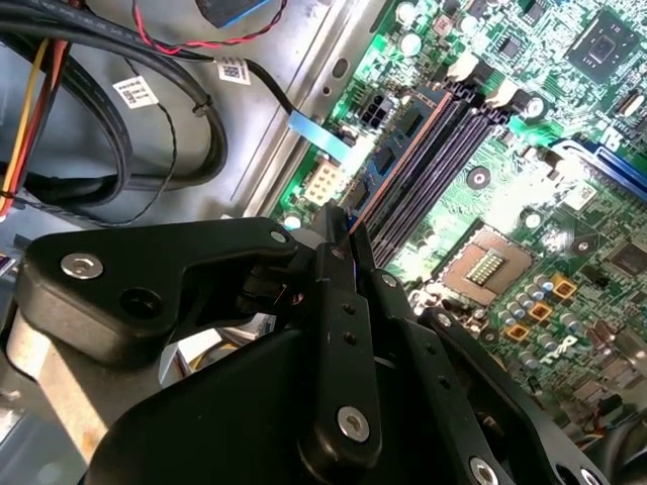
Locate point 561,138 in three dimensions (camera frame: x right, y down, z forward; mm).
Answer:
(106, -46, 176)

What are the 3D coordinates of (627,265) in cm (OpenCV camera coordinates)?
(17.0, 1.3, 22.1)

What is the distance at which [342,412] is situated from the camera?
63 millimetres

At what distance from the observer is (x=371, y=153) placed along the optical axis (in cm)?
19.0

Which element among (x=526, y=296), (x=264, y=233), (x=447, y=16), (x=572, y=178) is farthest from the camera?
(x=526, y=296)

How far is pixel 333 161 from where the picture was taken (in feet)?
0.603

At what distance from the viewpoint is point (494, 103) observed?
0.167 metres

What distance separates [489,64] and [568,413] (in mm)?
233

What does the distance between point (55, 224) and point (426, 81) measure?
170 mm

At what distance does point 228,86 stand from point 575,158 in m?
0.169

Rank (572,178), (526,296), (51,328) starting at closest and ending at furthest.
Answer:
(51,328) < (572,178) < (526,296)

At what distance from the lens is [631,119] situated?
186mm

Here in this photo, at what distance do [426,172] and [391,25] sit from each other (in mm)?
66

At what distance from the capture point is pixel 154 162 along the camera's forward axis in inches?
8.27

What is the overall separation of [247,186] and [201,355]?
106 millimetres

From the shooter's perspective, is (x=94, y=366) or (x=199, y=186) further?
(x=199, y=186)

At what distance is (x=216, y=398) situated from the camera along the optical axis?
0.064 m

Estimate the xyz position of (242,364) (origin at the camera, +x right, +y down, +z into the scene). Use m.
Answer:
(-0.015, 0.022, 0.073)

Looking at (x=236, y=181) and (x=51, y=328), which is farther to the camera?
(x=236, y=181)

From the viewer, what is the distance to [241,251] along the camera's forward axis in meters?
0.096

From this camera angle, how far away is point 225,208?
224mm

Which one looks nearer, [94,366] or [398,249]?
[94,366]

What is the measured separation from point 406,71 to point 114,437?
6.80 inches
